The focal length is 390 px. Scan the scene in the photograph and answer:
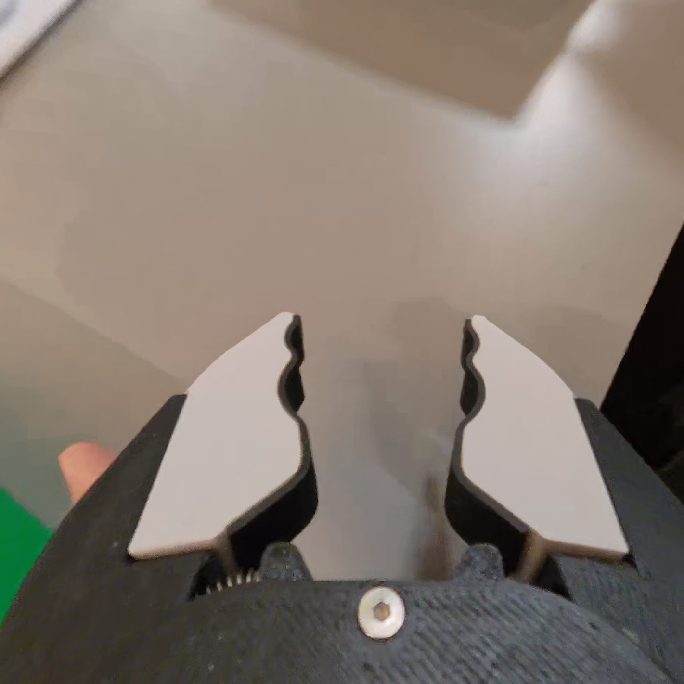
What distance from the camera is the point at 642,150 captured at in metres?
0.187

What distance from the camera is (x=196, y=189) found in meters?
0.253

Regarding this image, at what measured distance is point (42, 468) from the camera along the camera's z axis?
217 millimetres

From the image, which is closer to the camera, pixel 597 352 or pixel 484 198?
pixel 597 352

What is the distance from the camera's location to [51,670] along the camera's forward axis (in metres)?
0.052

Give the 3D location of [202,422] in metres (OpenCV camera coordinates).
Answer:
(-0.029, 0.017, 0.088)

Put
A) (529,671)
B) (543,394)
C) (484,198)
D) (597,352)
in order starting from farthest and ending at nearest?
(484,198) → (597,352) → (543,394) → (529,671)

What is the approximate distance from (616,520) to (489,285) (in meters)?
0.142

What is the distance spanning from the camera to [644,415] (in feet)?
0.700

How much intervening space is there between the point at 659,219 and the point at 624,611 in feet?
0.649

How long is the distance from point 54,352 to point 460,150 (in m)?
0.255

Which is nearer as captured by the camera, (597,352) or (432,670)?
(432,670)

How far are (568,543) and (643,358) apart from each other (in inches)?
8.94

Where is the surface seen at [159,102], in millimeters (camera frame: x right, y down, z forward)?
(-121, -164, 285)

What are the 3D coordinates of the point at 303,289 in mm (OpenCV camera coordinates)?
(-18, -29, 212)

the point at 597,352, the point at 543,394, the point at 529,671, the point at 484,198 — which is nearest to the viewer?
the point at 529,671

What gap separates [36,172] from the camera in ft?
0.954

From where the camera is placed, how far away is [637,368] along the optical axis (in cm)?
22.3

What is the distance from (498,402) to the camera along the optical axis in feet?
0.282

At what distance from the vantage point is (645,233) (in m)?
0.173

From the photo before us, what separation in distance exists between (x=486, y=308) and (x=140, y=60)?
0.309 m

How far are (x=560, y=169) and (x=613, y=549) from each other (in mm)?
202
